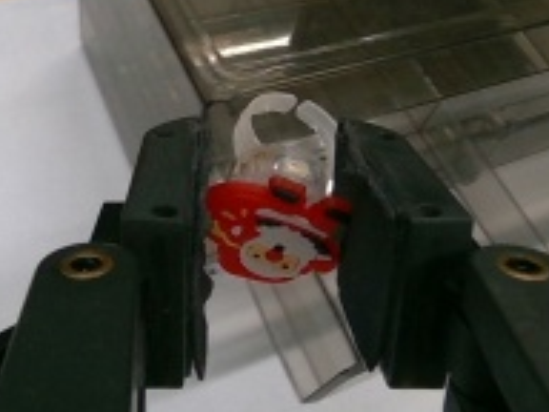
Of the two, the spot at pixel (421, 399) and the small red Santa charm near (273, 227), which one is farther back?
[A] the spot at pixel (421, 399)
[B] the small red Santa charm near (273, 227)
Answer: A
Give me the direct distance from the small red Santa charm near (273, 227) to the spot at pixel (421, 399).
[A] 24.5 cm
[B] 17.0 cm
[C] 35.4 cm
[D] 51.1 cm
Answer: B
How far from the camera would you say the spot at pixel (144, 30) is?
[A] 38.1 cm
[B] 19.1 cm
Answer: B
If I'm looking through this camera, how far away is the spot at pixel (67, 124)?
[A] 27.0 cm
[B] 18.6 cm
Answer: A
